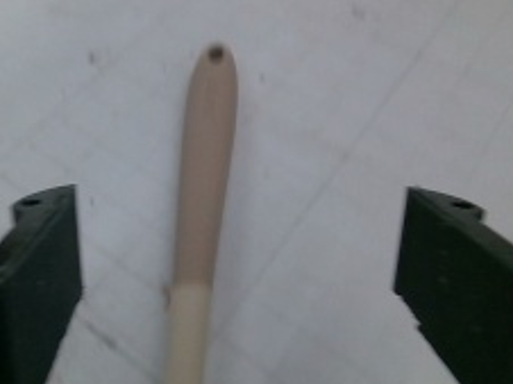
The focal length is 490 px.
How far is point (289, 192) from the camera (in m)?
0.208
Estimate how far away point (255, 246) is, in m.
0.195
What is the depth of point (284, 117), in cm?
23.1
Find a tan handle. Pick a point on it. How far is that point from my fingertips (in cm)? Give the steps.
Where the fingertips would meet: at (235, 222), depth: about 11.2 cm
Tan handle: at (209, 117), depth: about 21.5 cm
Forward = object depth - fingertip depth = 21.5 - 11.2 = 10.3 cm
Right of the fingertips: about -0.1 cm
Down from the fingertips: about -4.0 cm
Distance = sqrt(forward^2 + right^2 + down^2) = sqrt(10.3^2 + (-0.1)^2 + (-4.0)^2) = 11.0 cm
